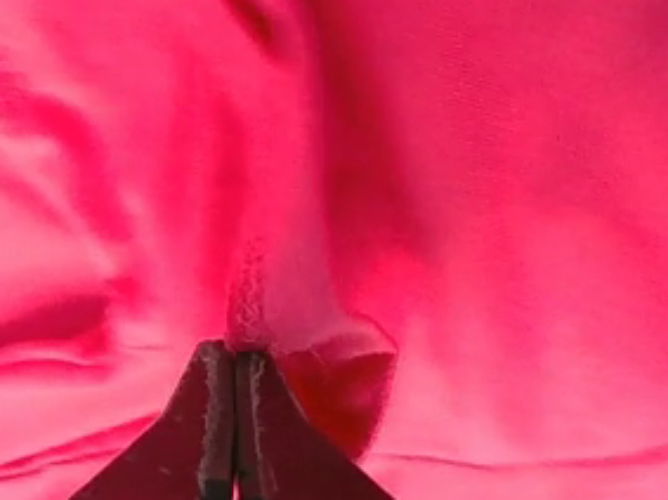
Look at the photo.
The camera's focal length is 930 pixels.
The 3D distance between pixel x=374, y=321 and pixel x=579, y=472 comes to 5.1 cm.
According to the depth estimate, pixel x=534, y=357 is 16.6 cm from the camera.
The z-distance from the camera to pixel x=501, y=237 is 15.7 cm.
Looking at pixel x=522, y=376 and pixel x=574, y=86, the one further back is pixel x=522, y=376.
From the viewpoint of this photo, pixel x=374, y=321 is 17.2 cm away.
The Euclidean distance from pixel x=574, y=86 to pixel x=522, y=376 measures 5.4 cm.
